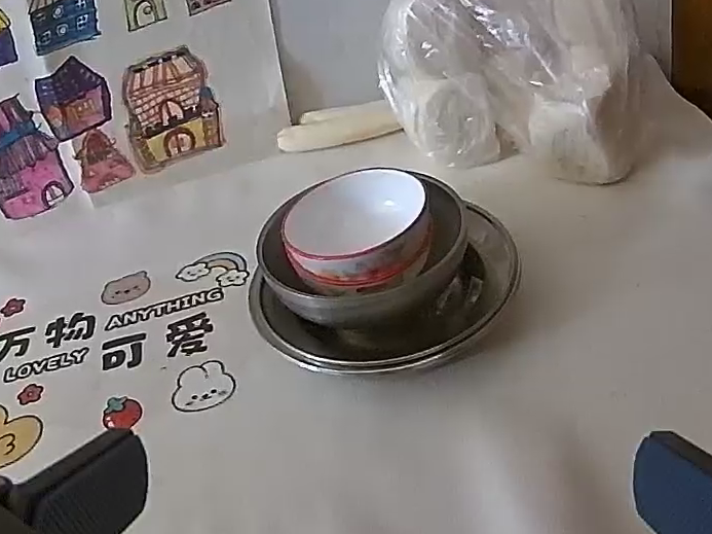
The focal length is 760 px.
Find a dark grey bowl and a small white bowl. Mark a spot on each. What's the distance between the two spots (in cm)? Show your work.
Dark grey bowl: at (361, 311), depth ~ 41.6 cm
Small white bowl: at (361, 232), depth ~ 43.6 cm
Offset across the image ~ 4.4 cm
Depth offset = 43.6 - 41.6 = 2.0 cm
Straight-line distance = sqrt(offset across the image**2 + depth offset**2) = sqrt(4.4**2 + 2.0**2) = 4.8 cm
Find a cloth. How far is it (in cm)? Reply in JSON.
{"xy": [458, 501], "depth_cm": 36.1}
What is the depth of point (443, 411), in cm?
40.9
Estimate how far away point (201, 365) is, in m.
0.47
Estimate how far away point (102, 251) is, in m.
0.59
